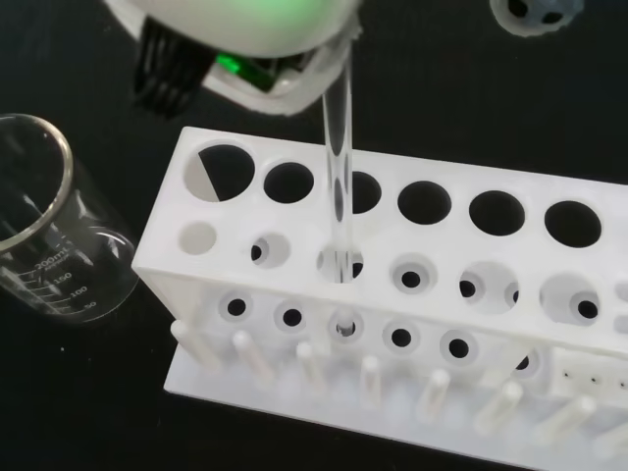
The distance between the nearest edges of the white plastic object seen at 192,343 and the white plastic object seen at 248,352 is 1.8 cm.
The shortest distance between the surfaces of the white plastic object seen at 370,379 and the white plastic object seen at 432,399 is 1.7 cm.
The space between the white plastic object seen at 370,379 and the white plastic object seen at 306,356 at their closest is 1.7 cm.
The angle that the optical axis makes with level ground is 63°.
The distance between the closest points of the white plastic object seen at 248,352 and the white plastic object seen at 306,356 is 1.9 cm.
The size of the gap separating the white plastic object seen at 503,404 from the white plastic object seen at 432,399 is 1.7 cm.
